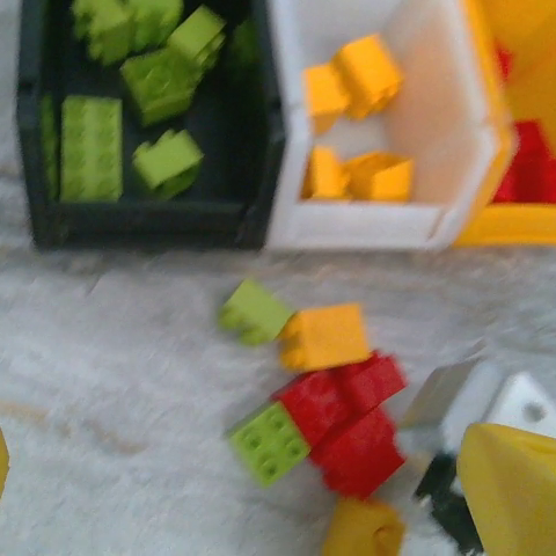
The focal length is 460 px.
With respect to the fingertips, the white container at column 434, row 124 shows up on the right side of the frame.
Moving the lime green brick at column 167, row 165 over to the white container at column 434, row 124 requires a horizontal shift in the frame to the right.
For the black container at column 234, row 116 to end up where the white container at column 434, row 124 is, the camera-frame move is 12 centimeters right, 0 centimeters down and 1 centimeter forward.
